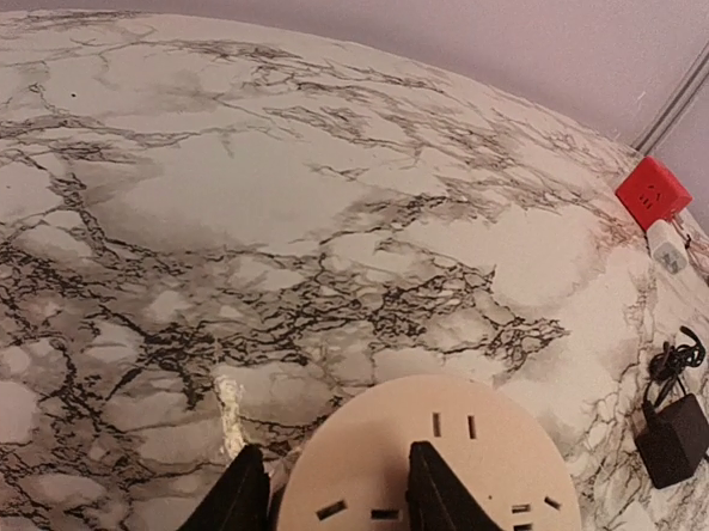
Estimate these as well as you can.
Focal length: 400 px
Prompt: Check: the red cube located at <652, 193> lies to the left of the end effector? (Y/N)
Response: N.

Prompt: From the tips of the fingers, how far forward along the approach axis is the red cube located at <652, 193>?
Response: 258 millimetres.

